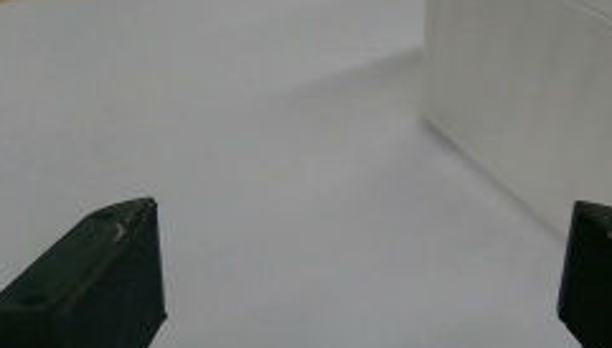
which is nearer, pixel x=151, y=29 or the container
Tell me briefly. It may not be in the frame, in which case answer 'none'. The container is closest.
